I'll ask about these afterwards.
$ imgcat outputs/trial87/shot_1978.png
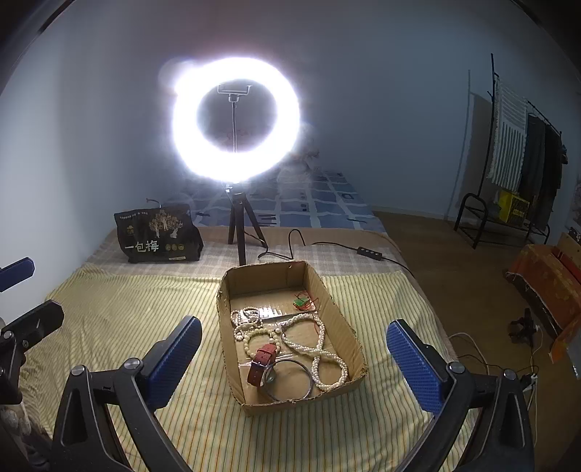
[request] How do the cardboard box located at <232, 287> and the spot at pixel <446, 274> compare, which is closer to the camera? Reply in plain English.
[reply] That's the cardboard box located at <232, 287>.
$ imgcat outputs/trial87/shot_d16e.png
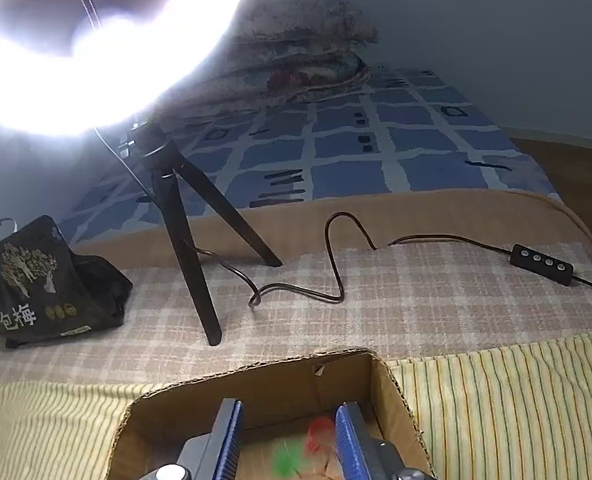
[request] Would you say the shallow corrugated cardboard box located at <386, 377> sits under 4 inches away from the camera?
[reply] No.
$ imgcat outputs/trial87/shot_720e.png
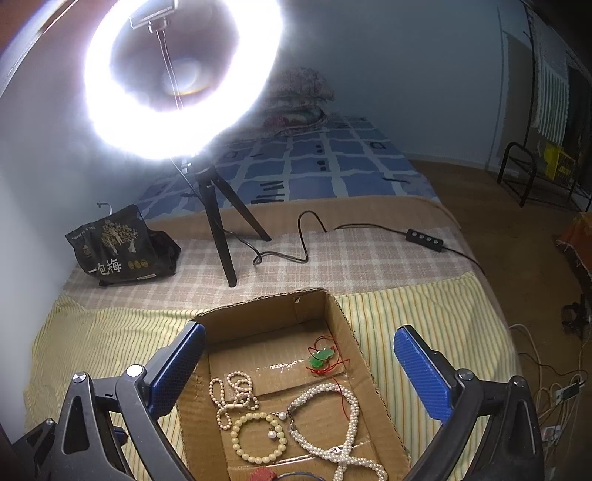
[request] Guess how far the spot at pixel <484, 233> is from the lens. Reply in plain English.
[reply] About 33.3 inches.
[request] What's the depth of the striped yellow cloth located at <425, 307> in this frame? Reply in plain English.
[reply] About 10.6 inches from the camera.
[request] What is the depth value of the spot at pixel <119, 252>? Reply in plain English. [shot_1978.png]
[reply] About 21.5 inches from the camera.
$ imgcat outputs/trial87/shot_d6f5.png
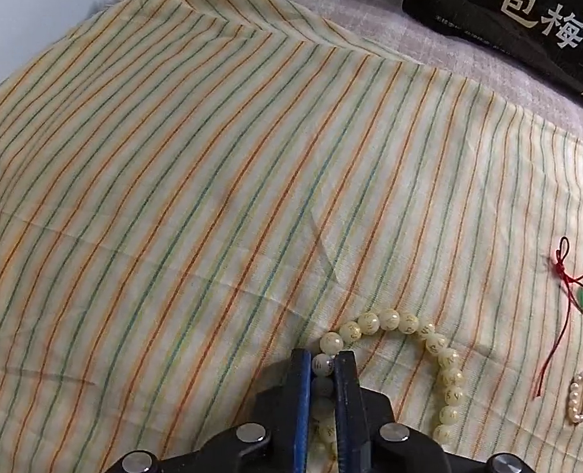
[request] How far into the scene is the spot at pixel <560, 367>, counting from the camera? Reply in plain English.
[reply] Close to 4.9 inches.
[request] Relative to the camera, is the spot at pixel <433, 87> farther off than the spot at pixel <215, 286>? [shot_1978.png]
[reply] Yes.
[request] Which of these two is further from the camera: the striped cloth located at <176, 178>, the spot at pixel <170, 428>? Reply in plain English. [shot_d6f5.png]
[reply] Probably the striped cloth located at <176, 178>.
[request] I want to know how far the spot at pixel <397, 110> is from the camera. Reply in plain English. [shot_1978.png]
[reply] Roughly 53.8 inches.
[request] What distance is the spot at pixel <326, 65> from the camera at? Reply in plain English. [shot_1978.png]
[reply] That's 47.6 inches.
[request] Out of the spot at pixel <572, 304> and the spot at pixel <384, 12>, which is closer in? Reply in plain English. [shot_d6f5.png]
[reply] The spot at pixel <572, 304>, by the look of it.
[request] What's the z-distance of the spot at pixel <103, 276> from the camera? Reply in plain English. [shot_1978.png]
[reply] Somewhere near 17.3 inches.
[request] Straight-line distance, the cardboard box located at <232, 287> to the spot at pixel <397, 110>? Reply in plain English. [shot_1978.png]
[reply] Looks like 70.7 inches.
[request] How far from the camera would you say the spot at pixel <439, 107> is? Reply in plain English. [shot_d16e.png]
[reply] It's 31.7 inches away.
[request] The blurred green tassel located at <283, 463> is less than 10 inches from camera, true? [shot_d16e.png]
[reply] Yes.
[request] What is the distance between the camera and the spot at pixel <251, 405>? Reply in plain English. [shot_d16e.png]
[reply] About 8.1 inches.
